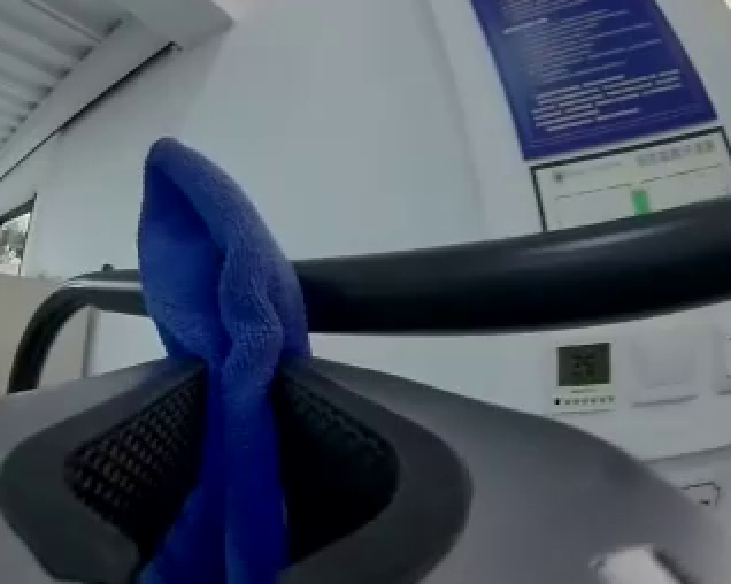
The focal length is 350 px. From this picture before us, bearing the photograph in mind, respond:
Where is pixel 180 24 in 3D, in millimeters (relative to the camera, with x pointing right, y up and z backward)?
(-502, 771, -706)

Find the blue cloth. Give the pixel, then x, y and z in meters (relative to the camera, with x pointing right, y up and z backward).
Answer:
(228, 364), at (-0.038, -0.022, -0.098)

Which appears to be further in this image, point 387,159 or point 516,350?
point 387,159

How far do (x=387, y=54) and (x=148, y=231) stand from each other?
2.121 feet

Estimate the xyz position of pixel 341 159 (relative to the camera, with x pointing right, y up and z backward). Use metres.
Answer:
(-0.036, 0.237, -0.607)

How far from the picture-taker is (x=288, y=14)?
0.672 meters

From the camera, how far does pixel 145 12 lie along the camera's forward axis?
628 millimetres

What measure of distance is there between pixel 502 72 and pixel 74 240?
145.7cm

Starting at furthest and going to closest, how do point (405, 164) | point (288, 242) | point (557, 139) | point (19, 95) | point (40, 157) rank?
point (40, 157), point (19, 95), point (288, 242), point (405, 164), point (557, 139)

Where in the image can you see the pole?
(614,254)

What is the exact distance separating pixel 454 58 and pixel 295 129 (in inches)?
13.22

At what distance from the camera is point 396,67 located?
0.566 metres

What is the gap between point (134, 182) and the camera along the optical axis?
0.879 metres

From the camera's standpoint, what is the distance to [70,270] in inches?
40.36

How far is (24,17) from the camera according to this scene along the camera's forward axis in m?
0.632

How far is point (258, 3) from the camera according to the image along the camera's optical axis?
71.9 centimetres

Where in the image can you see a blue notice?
(580, 28)

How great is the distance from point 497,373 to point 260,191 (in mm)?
532

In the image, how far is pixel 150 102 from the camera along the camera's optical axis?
2.924 ft

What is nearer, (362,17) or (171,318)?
(171,318)
